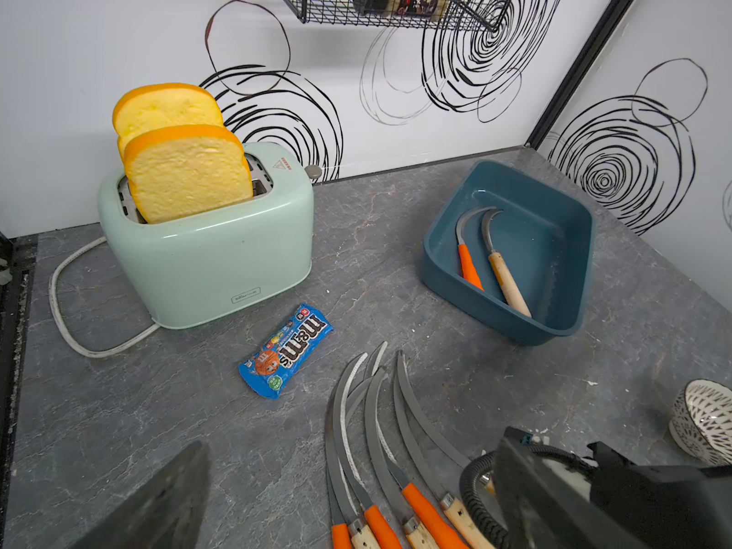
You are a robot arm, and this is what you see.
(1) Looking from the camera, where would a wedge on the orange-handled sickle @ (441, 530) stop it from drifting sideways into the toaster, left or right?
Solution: left
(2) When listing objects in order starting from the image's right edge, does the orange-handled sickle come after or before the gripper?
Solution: before
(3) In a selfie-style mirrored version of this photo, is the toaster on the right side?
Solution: yes
